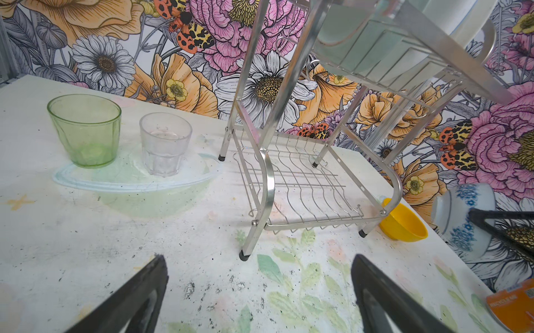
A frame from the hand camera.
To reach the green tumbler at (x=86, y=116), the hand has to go left.
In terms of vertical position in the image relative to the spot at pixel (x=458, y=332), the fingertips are further up.
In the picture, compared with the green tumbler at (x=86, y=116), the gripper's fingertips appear lower.
